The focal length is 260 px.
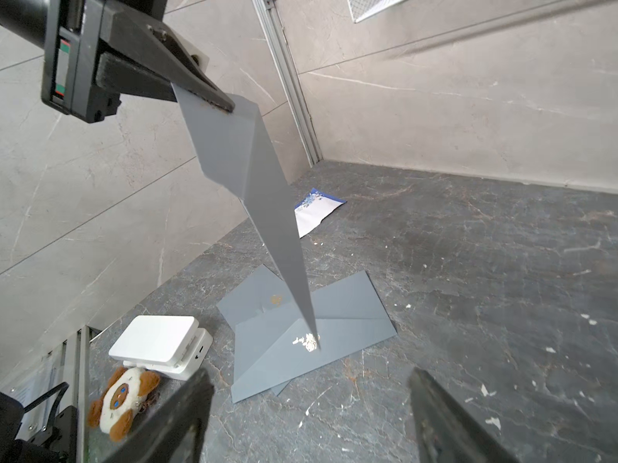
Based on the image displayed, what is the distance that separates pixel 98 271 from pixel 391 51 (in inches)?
29.29

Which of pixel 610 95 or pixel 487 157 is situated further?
pixel 487 157

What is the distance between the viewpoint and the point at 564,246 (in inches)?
12.56

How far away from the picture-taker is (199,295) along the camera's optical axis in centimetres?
51.5

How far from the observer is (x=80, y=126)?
50.5 cm

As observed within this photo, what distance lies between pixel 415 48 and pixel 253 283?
0.493 meters

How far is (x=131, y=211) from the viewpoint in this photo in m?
0.587

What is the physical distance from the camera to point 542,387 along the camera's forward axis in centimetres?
23.1

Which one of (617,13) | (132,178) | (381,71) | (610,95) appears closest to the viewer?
(617,13)

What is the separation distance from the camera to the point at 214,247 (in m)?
0.636

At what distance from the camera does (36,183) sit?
19.14 inches

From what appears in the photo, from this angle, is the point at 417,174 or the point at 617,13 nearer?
the point at 617,13

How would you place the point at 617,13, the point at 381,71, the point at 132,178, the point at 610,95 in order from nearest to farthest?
the point at 617,13, the point at 610,95, the point at 381,71, the point at 132,178

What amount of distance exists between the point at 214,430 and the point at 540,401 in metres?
0.337

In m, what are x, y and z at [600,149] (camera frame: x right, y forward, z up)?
(0.417, 0.361, 0.109)

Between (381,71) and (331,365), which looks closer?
(331,365)

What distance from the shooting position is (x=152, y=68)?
0.542ft

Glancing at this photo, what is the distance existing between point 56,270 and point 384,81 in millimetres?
761

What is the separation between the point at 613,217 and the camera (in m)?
0.323

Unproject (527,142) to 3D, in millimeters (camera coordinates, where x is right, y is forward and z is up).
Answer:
(360, 418, 137)

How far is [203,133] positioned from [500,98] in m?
0.473

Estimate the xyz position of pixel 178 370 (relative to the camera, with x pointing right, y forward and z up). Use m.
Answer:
(-0.181, 0.364, -0.181)

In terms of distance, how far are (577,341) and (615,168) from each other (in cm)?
27.9
